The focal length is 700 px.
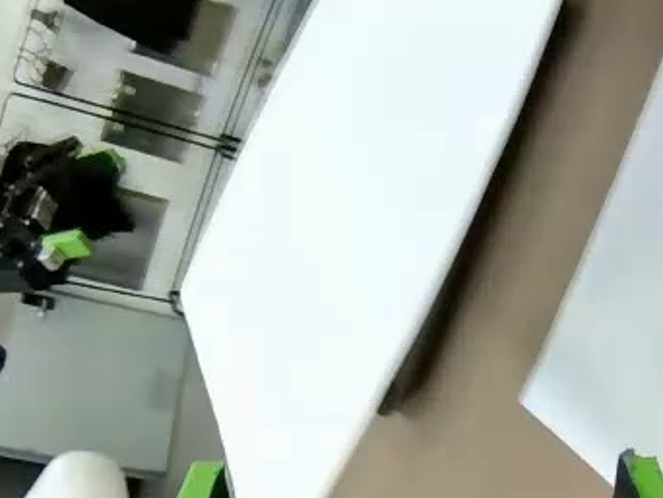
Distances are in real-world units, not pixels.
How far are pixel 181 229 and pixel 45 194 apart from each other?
3.996 m

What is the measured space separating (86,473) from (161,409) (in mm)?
4234

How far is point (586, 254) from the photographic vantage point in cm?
44.0

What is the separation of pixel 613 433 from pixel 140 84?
402.4cm

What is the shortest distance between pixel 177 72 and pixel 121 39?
0.402 m

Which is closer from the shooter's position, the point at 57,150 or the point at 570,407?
the point at 570,407

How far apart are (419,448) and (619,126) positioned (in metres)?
0.301

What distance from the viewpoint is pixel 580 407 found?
0.414 m

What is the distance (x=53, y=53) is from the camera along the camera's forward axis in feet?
12.517

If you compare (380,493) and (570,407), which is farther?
(380,493)

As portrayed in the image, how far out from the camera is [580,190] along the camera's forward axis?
18.06 inches

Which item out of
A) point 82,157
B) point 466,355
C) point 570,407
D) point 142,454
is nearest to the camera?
point 570,407

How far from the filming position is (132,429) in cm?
479.0

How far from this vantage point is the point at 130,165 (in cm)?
420.9

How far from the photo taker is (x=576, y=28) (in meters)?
0.496

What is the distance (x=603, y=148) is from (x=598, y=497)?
0.754 ft

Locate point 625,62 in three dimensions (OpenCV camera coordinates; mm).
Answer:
(200, -131, 443)

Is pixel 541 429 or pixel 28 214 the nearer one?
pixel 541 429

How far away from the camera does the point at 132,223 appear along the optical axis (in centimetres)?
440.1

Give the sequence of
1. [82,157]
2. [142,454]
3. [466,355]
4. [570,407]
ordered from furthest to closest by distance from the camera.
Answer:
1. [142,454]
2. [82,157]
3. [466,355]
4. [570,407]

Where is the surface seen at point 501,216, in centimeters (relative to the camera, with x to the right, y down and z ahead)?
(13.0, -2.6, 53.0)

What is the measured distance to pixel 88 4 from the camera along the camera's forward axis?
3.524m

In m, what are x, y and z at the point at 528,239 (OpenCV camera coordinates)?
(0.142, -0.007, 0.496)
